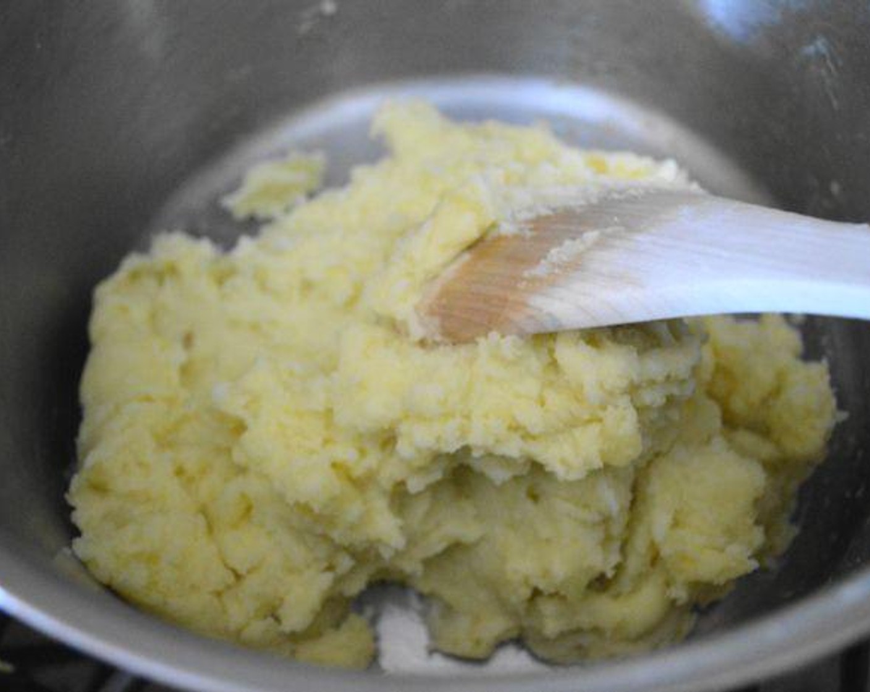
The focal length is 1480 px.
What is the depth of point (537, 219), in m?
0.31
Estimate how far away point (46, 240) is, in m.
0.35
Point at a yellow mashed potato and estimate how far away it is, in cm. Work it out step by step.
Position in the image: (424, 438)
Endpoints: (84, 396), (815, 459)
Apparent span = √((815 - 84)² + (459 - 396)²) = 734 px
Real span ≈ 16.0 cm
Distance from the camera = focal length · real span / apparent span = 1480 · 16.0 / 734 = 32.3 cm
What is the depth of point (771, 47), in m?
0.37
